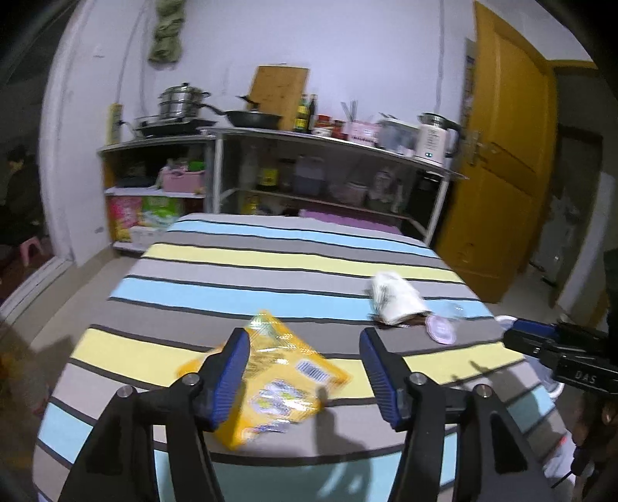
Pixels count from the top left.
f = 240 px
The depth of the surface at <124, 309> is 21.8cm.
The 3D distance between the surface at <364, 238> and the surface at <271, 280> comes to 26.1cm.
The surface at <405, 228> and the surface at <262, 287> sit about 127.2cm from each other.
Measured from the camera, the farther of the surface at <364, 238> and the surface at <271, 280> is the surface at <364, 238>.
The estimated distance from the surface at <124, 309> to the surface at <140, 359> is 8.3cm.
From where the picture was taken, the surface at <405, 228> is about 135.2cm away.
